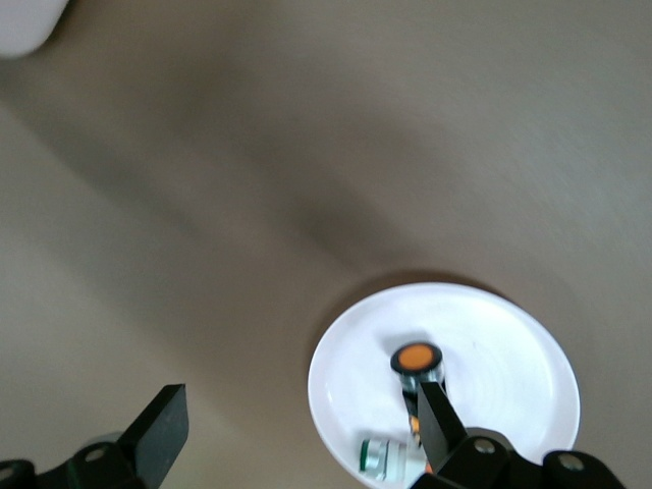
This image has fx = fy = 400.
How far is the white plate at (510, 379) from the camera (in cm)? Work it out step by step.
Real size ≈ 18.1 cm
Edge pixels: (310, 402), (566, 357)
Size in pixels = sqrt((566 - 310)^2 + (402 - 357)^2) = 260 px
Depth = focal length * real size / size in pixels = 400 * 18.1 / 260 = 27.8 cm
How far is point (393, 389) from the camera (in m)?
0.29
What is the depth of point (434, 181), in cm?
25.5
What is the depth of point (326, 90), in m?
0.26
